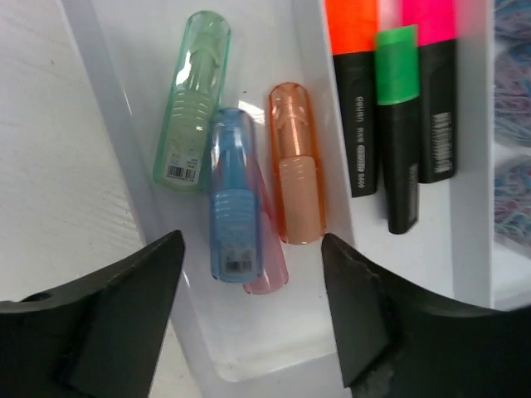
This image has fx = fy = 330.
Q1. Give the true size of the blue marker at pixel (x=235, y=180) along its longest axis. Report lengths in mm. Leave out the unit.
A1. 84

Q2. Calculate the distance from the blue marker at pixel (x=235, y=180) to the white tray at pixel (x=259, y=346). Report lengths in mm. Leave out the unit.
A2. 118

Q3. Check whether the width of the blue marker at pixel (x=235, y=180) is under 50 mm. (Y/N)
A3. Y

